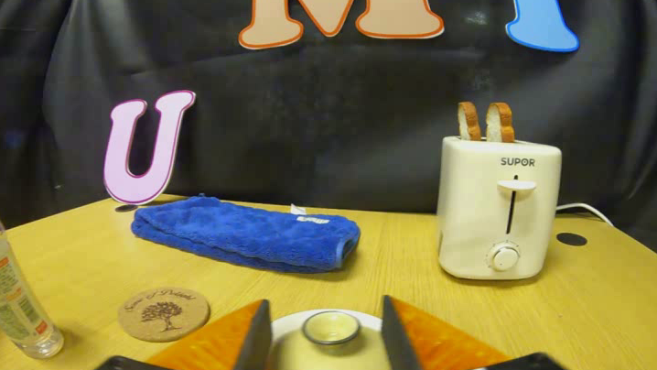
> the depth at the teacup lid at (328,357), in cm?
11.8 centimeters
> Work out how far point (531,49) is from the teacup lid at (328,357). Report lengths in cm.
59.9 centimeters
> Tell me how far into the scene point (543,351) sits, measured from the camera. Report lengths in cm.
15.7 centimeters
